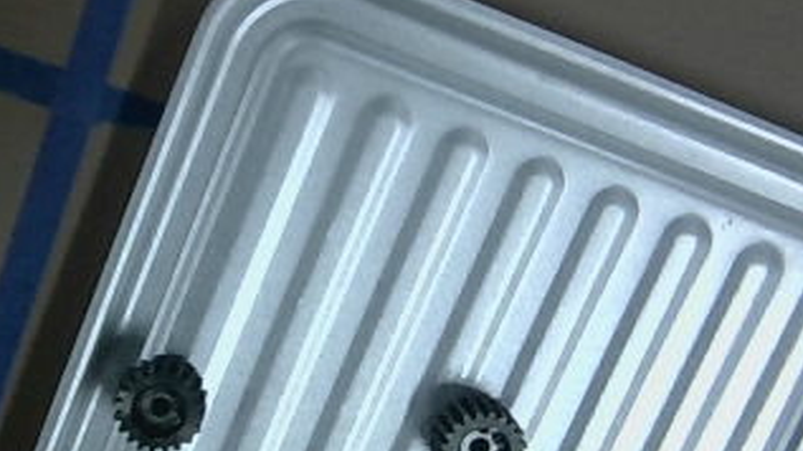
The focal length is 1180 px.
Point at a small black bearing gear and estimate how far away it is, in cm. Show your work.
Location: (155, 399)
Edges: (159, 355), (159, 449)
Apparent span = 449 − 355 = 94 px
Physical span ≈ 2.0 cm
Depth = focal length × physical span / apparent span = 1180 × 2.0 / 94 = 25.1 cm
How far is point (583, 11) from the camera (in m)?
0.249
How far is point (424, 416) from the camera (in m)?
0.265
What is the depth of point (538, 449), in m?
0.268
